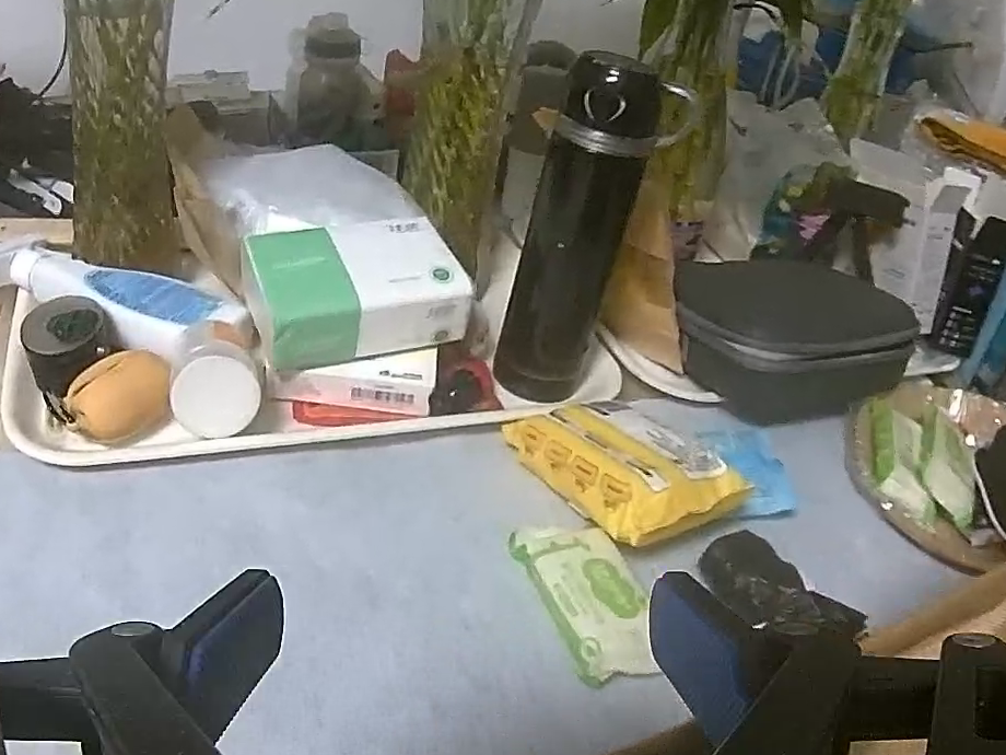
Point to a tissue box, then give the depth in mm.
x=355, y=295, 492 mm
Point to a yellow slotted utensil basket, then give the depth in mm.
no yellow slotted utensil basket in this image
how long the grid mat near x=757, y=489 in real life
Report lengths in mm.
can't see any grid mat
At which pixel can you see a yellow wipes pack, and how far away, in mm?
x=623, y=476, 446 mm
Point to the blue-grey table mat, then give the depth in mm.
x=257, y=547, 428 mm
